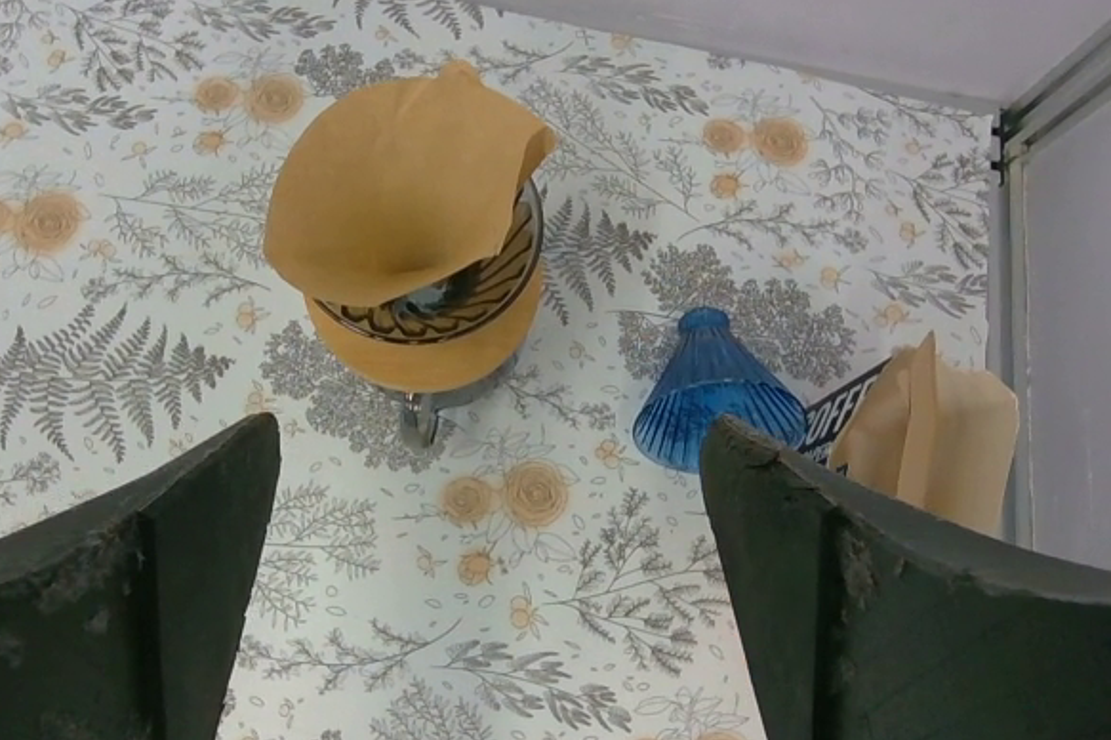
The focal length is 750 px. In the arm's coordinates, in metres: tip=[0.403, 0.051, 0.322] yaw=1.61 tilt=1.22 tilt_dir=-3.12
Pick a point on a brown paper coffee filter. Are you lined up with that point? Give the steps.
Brown paper coffee filter: pixel (397, 185)
Spot straight below the gripper: (474, 549)
Offset right in the image ≈ -0.036 m
Offset up in the image ≈ 0.151 m
Image right, in the arm's axes = (cos(yaw), sin(yaw)) = (cos(1.61), sin(1.61)) = (-0.039, 0.999)
Image up, in the arm's axes = (-sin(yaw), cos(yaw)) = (-0.999, -0.039)
Move = offset right × image right + offset up × image up = -0.036 × (-0.039, 0.999) + 0.151 × (-0.999, -0.039) = (-0.149, -0.042) m
New position = tip + move = (0.403, 0.051) + (-0.149, -0.042) = (0.254, 0.009) m
Length of the move = √((-0.149)² + (-0.042)²) = 0.155 m
Lined up (within 0.02 m)? 0.155 ≥ 0.02, so no
